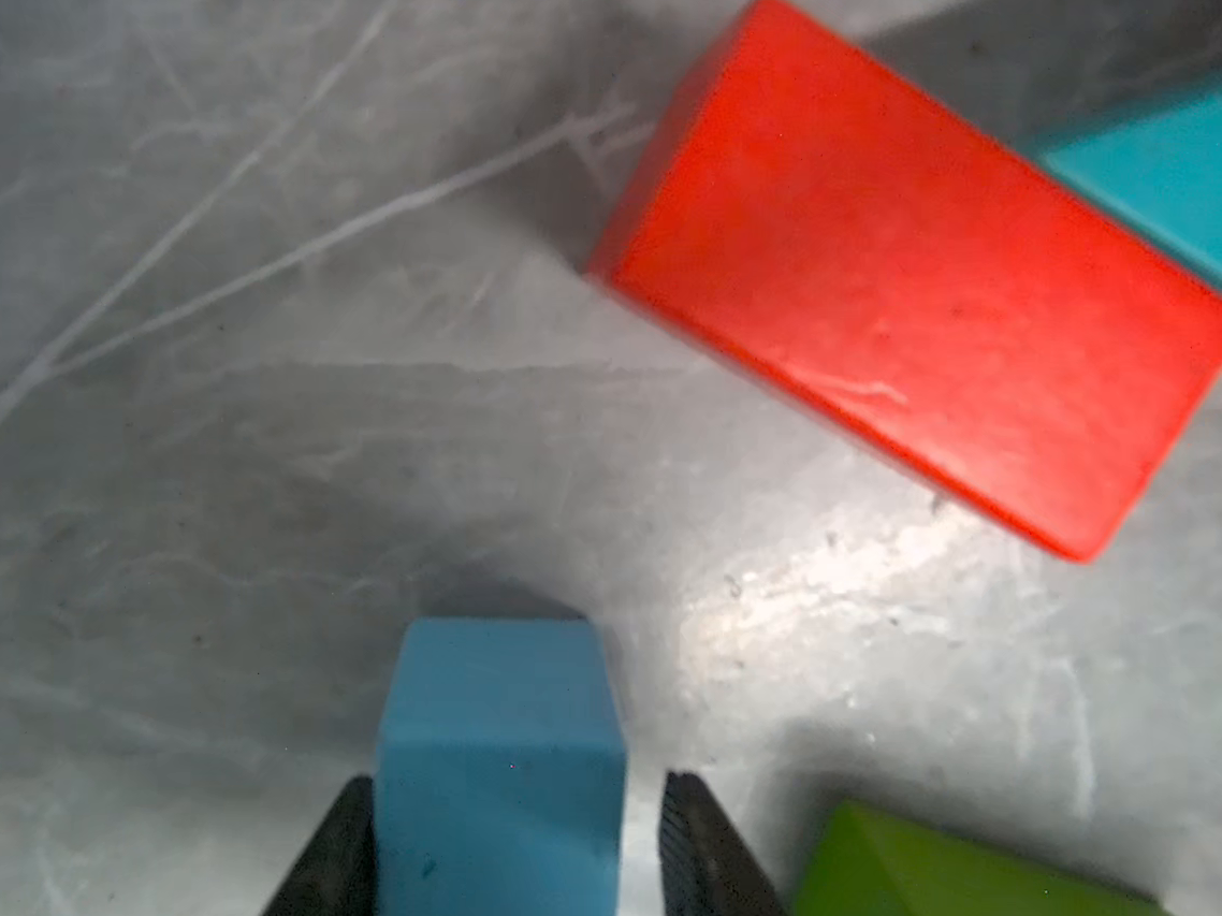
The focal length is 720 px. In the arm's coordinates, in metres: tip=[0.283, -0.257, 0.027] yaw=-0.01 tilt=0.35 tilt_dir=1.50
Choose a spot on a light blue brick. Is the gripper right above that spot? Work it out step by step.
Light blue brick: pixel (496, 815)
Going straight down, the gripper lands at: (548, 809)
Gap right in the image: about -0.006 m
Gap up in the image: about 0.012 m
Image right, in the arm's axes = (cos(yaw), sin(yaw)) = (cos(-0.01), sin(-0.01)) = (1.000, -0.010)
Image up, in the arm's axes = (-sin(yaw), cos(yaw)) = (0.010, 1.000)
Move = gap right * image right + gap up * image up = -0.006 * (1.000, -0.010) + 0.012 * (0.010, 1.000) = (-0.006, 0.012) m
Target = tip + move = (0.283, -0.257) + (-0.006, 0.012) = (0.277, -0.245) m
Length of the move = sqrt((-0.006)^2 + 0.012^2) = 0.013 m
Lined up (within 0.02 m)? 0.013 < 0.02, so yes
